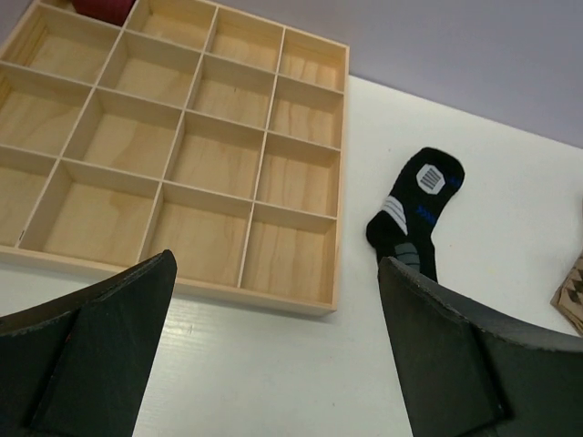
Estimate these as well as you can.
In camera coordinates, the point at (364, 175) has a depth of 553 millimetres.
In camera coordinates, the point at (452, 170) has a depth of 573 millimetres.
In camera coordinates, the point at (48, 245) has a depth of 389 millimetres.
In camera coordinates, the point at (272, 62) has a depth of 589 millimetres.
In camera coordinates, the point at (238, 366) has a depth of 394 millimetres.
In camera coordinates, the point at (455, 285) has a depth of 515 millimetres.
